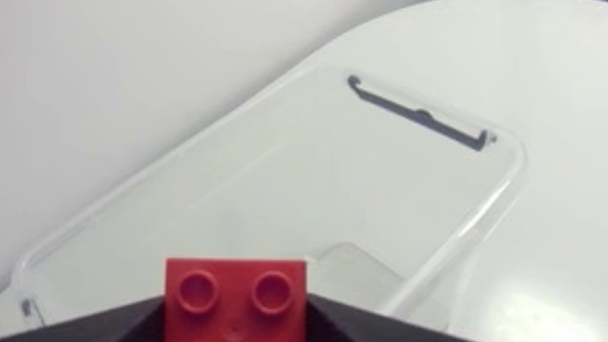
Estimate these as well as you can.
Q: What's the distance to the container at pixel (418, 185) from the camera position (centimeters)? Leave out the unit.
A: 35.0
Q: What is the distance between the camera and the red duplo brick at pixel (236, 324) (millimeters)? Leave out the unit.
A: 95
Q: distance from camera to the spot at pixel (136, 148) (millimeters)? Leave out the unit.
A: 569
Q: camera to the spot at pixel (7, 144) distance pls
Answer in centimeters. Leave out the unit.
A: 43.0
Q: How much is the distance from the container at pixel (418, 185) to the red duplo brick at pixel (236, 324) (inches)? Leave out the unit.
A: 10.9
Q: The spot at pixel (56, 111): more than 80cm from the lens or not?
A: no
